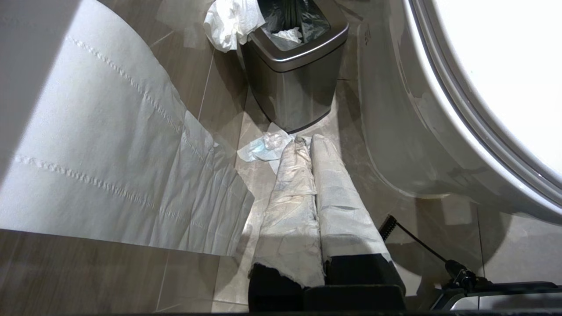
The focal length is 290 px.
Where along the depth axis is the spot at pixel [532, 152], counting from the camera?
279 millimeters
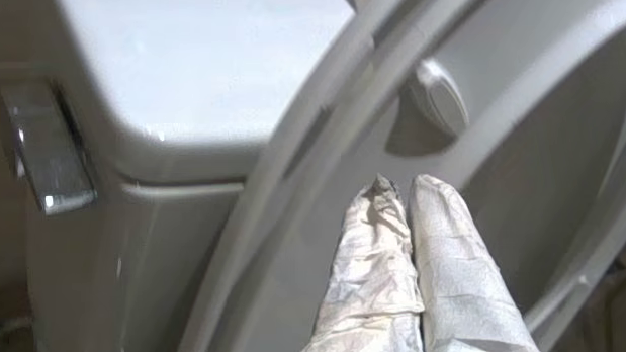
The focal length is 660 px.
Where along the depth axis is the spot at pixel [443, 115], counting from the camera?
273 millimeters
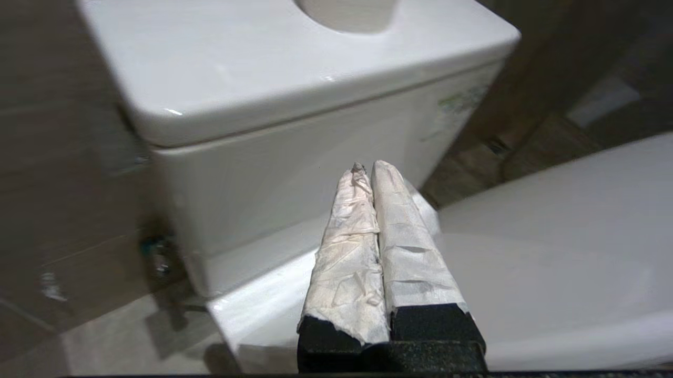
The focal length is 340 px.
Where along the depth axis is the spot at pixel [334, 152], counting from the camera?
341 millimeters
